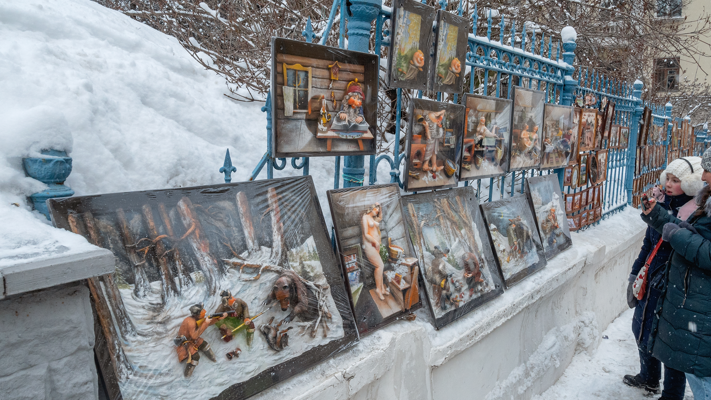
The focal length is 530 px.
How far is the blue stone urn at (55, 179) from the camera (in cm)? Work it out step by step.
Opposite edges: (49, 149), (49, 220)
Actual size ≈ 22.5 cm
Size in pixels = 220 - 149 = 71 px
Depth = focal length * actual size / size in pixels = 530 * 22.5 / 71 = 168.0 cm
